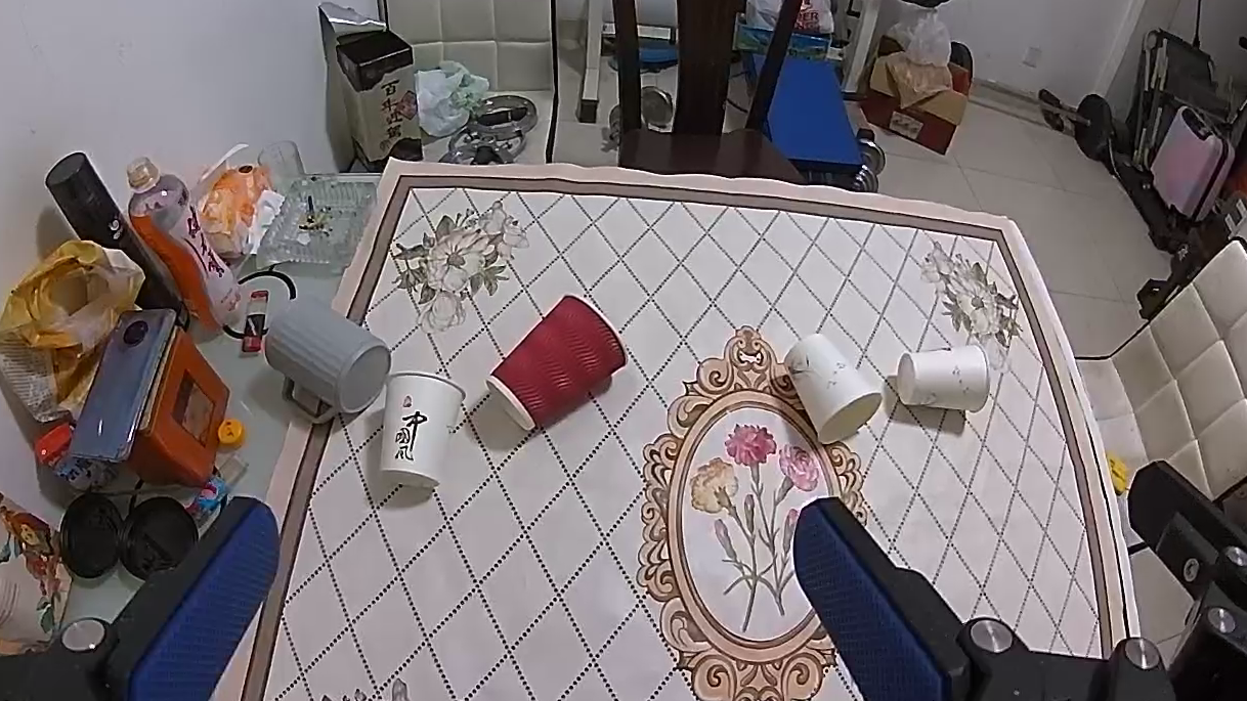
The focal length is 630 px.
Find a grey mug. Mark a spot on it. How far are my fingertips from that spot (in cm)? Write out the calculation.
Where the fingertips would meet: pixel (529, 480), depth: about 13.1 cm
Grey mug: pixel (336, 364), depth: about 55.5 cm
Forward = object depth - fingertip depth = 55.5 - 13.1 = 42.4 cm
Right of the fingertips: about -17.7 cm
Down from the fingertips: about 0.9 cm
Straight-line distance = sqrt(forward^2 + right^2 + down^2) = sqrt(42.4^2 + (-17.7)^2 + 0.9^2) = 46.0 cm
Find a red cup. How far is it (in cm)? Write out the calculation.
Location: (569, 350)
Edges: (511, 414), (605, 319)
Apparent size = sqrt((605 - 511)^2 + (414 - 319)^2) = 134 px
Real size: about 11.9 cm
Distance from the camera = focal length * real size / apparent size = 630 * 11.9 / 134 = 55.9 cm
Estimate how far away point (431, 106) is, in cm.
129.0
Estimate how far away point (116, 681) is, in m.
0.063
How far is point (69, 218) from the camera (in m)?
0.500
